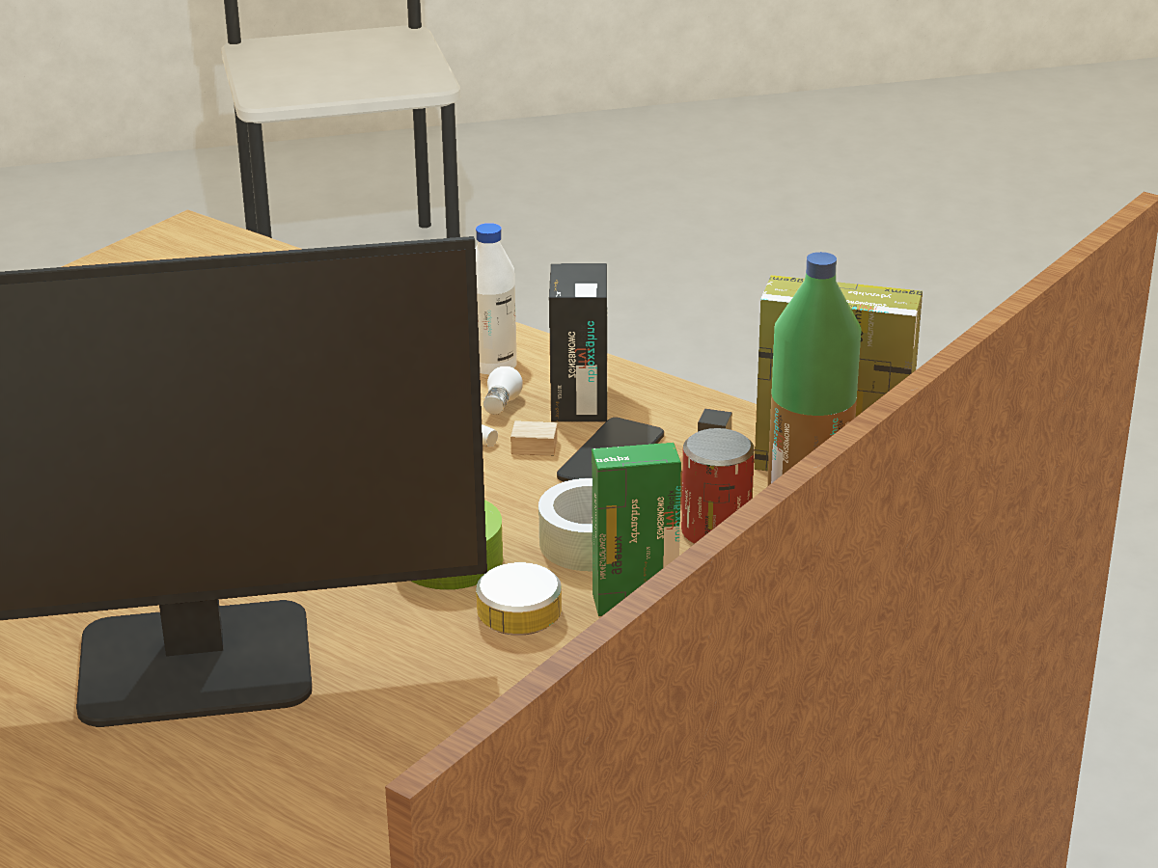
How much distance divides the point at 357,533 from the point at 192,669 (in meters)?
0.21

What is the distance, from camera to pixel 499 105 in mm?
5148

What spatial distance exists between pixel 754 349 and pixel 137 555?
90.81 inches

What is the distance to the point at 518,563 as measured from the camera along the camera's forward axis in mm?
2098

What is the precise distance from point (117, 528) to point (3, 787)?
0.25 meters

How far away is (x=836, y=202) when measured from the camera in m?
4.71

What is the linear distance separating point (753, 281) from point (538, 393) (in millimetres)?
1950

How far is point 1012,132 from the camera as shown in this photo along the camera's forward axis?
506.6 centimetres

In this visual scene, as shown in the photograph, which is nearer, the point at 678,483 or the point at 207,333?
the point at 207,333

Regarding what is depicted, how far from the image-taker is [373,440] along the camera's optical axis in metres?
1.92

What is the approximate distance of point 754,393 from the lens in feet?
12.92

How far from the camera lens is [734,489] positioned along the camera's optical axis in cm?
214.1

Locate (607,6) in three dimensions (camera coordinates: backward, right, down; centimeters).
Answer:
(-508.6, 7.0, -105.0)

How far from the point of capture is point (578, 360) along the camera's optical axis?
2.38 m

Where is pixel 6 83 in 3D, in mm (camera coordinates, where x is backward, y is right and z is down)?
(-4834, -1336, -818)

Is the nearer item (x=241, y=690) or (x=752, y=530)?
(x=752, y=530)

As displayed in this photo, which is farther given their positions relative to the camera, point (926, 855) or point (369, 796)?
point (926, 855)
